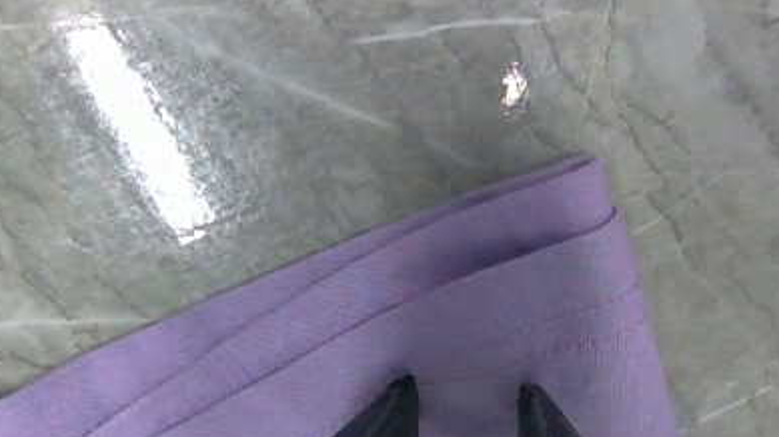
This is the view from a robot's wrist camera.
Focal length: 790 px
How much more forward travel do the fingers need to be level with the lavender cloth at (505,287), in mm? 14
how far left or right do the fingers have to go to be in line with the lavender cloth
In mm, please. Use signs: + is right. 8
